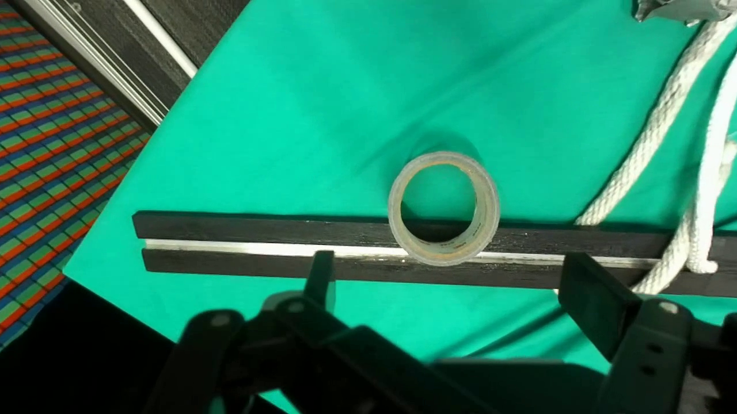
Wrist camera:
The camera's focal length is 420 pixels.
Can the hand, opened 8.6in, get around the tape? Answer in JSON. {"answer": true}
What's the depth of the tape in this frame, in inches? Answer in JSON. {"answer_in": 14.5}
